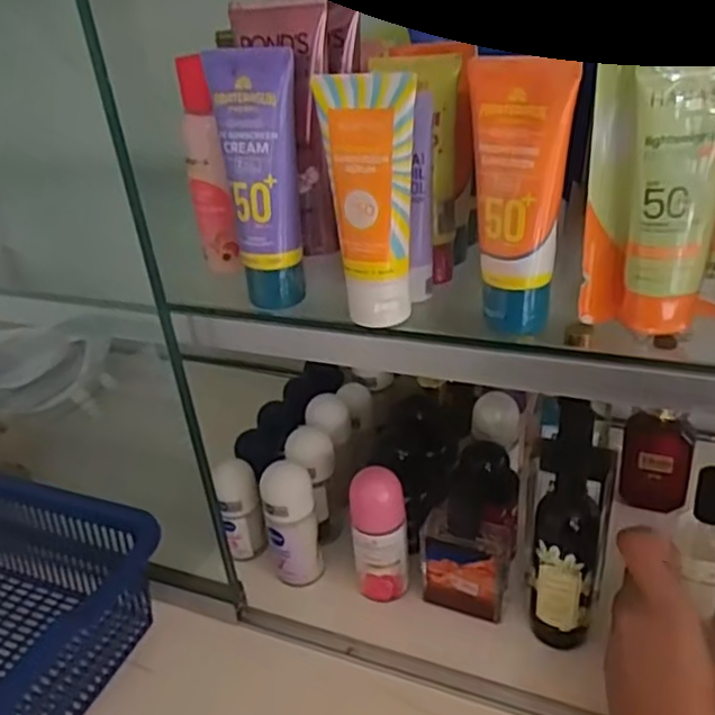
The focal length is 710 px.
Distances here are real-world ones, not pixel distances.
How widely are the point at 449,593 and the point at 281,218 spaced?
29.2cm

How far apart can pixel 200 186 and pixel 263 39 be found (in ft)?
0.319

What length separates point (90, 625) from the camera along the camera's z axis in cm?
43.9

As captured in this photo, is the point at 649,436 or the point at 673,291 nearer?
the point at 673,291

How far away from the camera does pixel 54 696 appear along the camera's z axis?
436 millimetres

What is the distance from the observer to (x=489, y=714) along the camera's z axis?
1.625 feet

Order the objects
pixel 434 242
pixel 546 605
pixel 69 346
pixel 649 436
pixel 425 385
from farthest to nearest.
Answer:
pixel 69 346
pixel 425 385
pixel 649 436
pixel 546 605
pixel 434 242

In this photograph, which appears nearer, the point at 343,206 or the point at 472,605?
the point at 343,206

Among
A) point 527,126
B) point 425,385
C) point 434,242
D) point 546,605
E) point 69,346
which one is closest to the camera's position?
point 527,126

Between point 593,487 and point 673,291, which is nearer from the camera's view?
point 673,291

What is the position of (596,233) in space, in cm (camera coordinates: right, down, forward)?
(11.1, -5.8, 33.0)

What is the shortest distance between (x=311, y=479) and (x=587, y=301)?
272 millimetres

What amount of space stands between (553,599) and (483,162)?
0.291 m

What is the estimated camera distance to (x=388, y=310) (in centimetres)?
37.3

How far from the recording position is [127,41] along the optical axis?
1.056 m

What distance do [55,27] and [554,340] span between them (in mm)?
808

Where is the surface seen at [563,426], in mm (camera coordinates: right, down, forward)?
(140, 47, 479)

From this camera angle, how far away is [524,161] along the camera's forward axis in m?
0.322

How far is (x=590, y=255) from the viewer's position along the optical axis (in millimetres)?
335

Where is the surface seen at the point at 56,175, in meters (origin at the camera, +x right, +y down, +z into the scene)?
(-0.430, -0.259, 1.013)

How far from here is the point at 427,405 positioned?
600mm

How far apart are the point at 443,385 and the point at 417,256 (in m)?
0.262

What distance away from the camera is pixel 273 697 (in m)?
0.507
